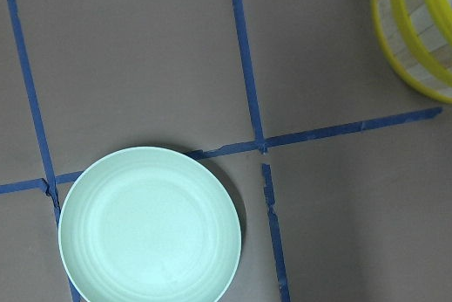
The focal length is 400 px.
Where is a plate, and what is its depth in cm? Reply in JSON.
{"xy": [151, 229], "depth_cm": 45.6}
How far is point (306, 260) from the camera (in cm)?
44.6
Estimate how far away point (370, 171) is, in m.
0.428
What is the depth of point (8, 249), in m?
0.481
